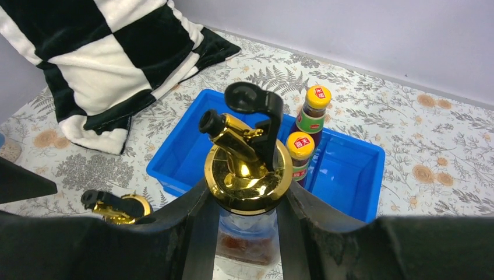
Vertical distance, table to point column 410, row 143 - 0.00 meters.
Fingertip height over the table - 0.31 meters.
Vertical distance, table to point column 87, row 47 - 0.14 meters.
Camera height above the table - 0.44 meters.
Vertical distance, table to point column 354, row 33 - 0.08 meters.
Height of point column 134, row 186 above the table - 0.00 meters.
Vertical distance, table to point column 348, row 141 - 0.08 meters.
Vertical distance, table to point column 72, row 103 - 0.05 meters.
